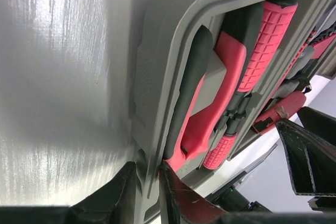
Side offset from my fingertips to the pliers seen at (x=228, y=87)?
Answer: 4.1 centimetres to the right.
If the hand keeps moving straight where it points, how far until the fingertips are level with the pliers seen at (x=228, y=87)?
Answer: 1.6 centimetres.
